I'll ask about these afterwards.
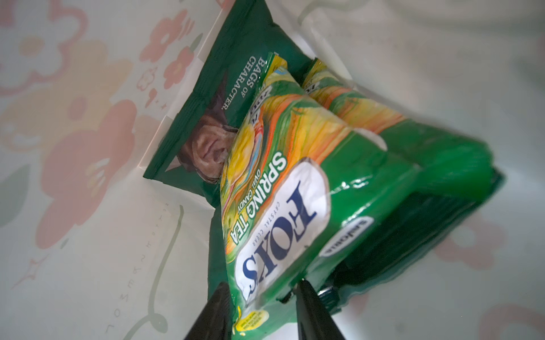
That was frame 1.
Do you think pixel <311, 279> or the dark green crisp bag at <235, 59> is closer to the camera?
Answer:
Closer: pixel <311, 279>
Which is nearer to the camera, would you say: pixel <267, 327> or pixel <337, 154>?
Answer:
Pixel <337, 154> is in front.
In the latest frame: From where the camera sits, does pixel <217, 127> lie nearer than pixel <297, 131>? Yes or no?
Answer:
No
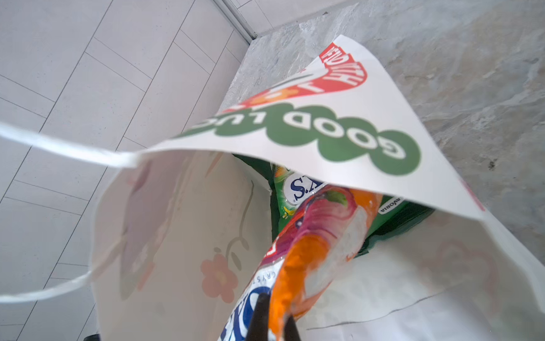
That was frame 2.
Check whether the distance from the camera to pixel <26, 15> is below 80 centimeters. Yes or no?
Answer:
Yes
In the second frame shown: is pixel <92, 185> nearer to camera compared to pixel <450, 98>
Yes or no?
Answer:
No
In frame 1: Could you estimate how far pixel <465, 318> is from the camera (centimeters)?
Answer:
Somewhere near 10.6 centimeters.
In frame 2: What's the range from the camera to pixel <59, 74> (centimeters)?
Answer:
Depth: 46.9 centimeters.
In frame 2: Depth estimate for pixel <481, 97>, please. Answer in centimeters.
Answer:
That's 23.1 centimeters.
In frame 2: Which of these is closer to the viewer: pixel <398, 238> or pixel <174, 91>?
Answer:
Pixel <398, 238> is closest.
